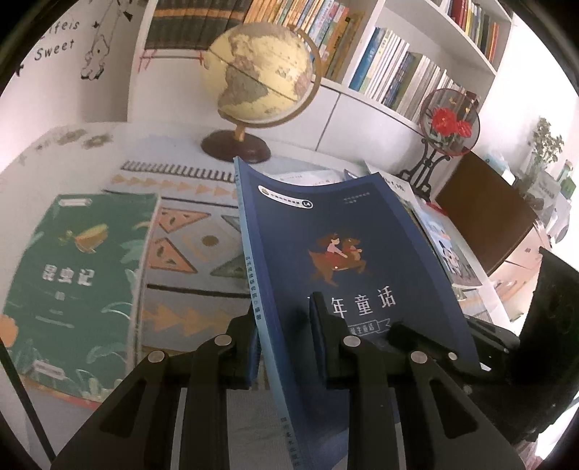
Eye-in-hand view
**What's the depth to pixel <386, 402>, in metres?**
0.047 m.

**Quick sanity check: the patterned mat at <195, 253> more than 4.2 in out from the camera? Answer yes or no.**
Yes.

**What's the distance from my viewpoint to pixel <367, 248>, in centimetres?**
17.8 cm.

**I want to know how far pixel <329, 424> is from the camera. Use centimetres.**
8.5 cm.

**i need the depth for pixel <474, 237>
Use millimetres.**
519 mm.

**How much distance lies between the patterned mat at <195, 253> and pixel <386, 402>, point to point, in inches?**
8.3 in.

